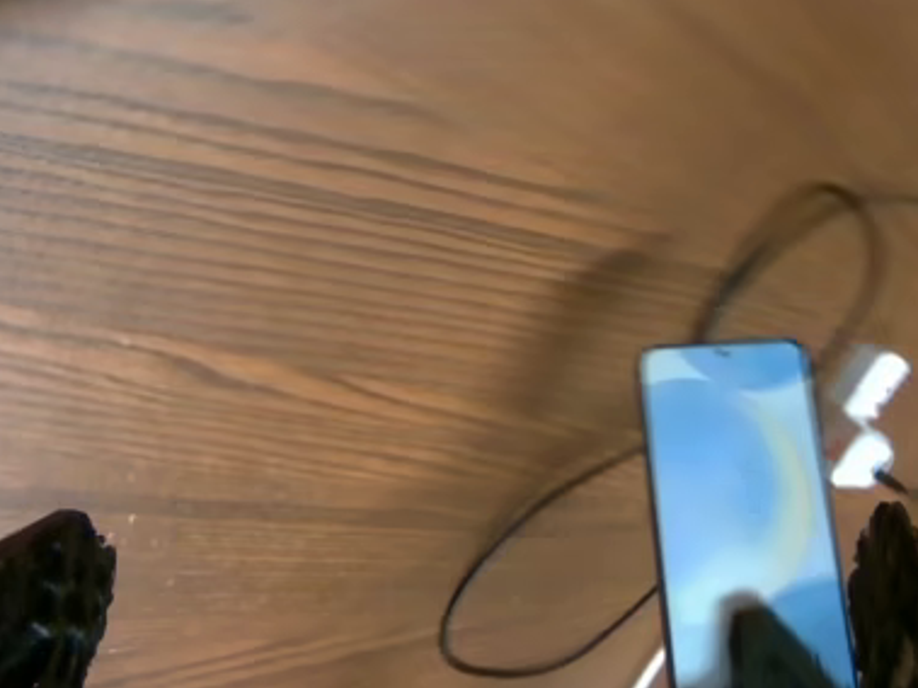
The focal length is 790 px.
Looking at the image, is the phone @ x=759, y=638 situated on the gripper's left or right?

right

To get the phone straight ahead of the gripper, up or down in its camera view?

down

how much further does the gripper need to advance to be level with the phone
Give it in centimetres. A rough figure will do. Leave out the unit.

15

